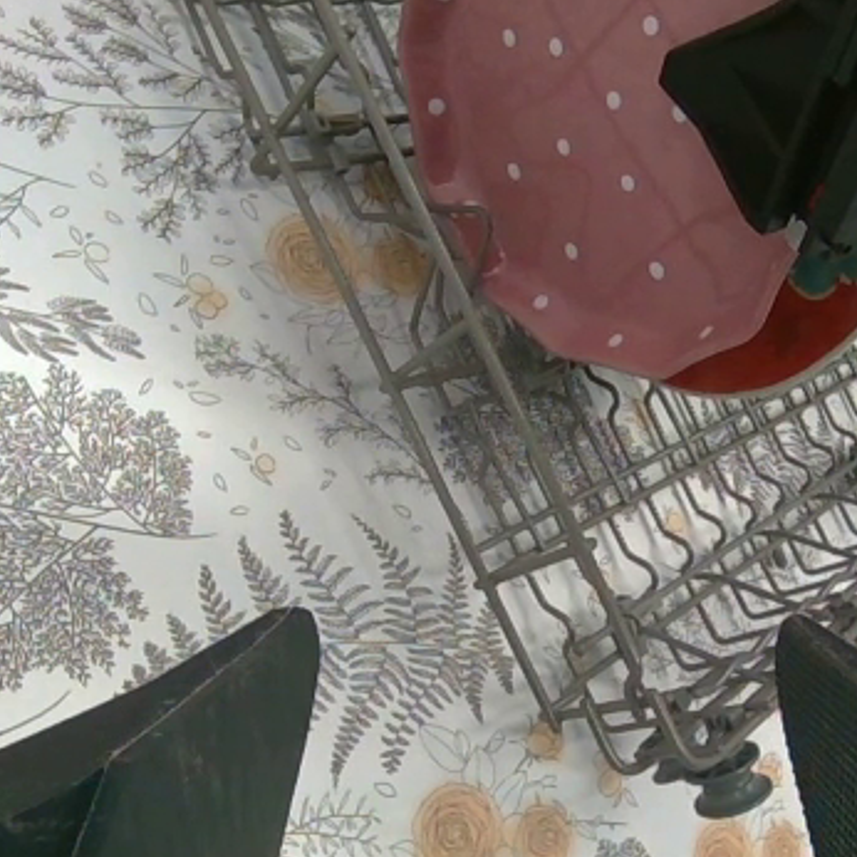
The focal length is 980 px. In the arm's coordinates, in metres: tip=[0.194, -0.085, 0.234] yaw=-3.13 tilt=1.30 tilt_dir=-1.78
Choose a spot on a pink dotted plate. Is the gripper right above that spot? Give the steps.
Pink dotted plate: at (543, 21)
Where the gripper would land: (119, 754)
Gap right in the image: about 0.076 m
Gap up in the image: about 0.259 m
Image right, in the arm's axes = (cos(yaw), sin(yaw)) = (cos(-3.13), sin(-3.13)) = (-1.000, -0.012)
Image up, in the arm's axes = (-sin(yaw), cos(yaw)) = (0.012, -1.000)
Move = gap right * image right + gap up * image up = 0.076 * (-1.000, -0.012) + 0.259 * (0.012, -1.000) = (-0.073, -0.260) m
Target = tip + move = (0.194, -0.085) + (-0.073, -0.260) = (0.121, -0.345) m
Length of the move = sqrt((-0.073)^2 + (-0.260)^2) = 0.270 m
Lined up (within 0.02 m)? 0.270 >= 0.02, so no
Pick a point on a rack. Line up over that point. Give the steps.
Rack: at (642, 528)
Where the gripper would land: (119, 754)
Gap right in the image: about 0.222 m
Gap up in the image: about 0.122 m
Image right, in the arm's axes = (cos(yaw), sin(yaw)) = (cos(-3.13), sin(-3.13)) = (-1.000, -0.012)
Image up, in the arm's axes = (-sin(yaw), cos(yaw)) = (0.012, -1.000)
Move = gap right * image right + gap up * image up = 0.222 * (-1.000, -0.012) + 0.122 * (0.012, -1.000) = (-0.221, -0.125) m
Target = tip + move = (0.194, -0.085) + (-0.221, -0.125) = (-0.027, -0.210) m
Length of the move = sqrt((-0.221)^2 + (-0.125)^2) = 0.254 m
Lined up already (within 0.02 m)? 0.254 >= 0.02, so no
